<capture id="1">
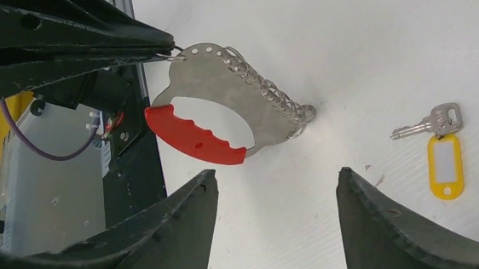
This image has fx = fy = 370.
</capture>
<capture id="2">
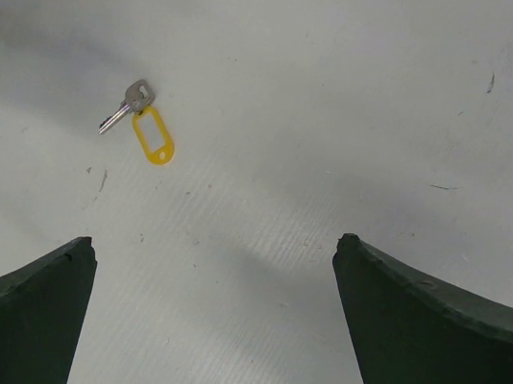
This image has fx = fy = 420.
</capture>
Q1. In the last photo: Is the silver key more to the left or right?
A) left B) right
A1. A) left

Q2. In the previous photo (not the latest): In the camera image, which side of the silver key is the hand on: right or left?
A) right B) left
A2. B) left

